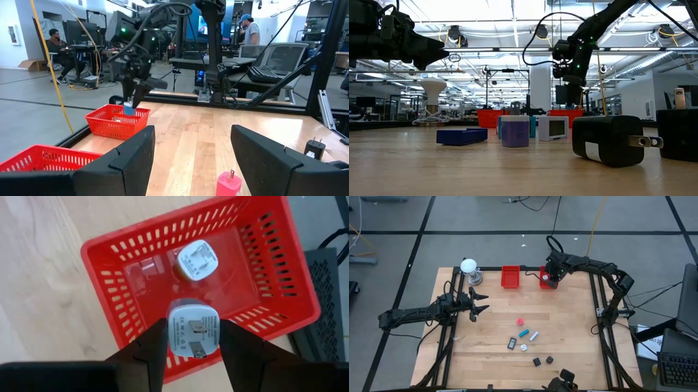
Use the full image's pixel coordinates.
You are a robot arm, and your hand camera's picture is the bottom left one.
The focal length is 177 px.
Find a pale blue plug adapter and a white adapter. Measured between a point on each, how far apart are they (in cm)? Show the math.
Pale blue plug adapter: pixel (193, 325), depth ≈ 9.4 cm
White adapter: pixel (197, 260), depth ≈ 14.0 cm
Difference across the image ≈ 4.5 cm
Depth difference = 14.0 - 9.4 = 4.6 cm
Total distance = √(difference across the image² + depth difference²) = √(4.5² + 4.6²) = 6.4 cm
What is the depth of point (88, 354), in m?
0.172
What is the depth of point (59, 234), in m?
0.165
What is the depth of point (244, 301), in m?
0.184
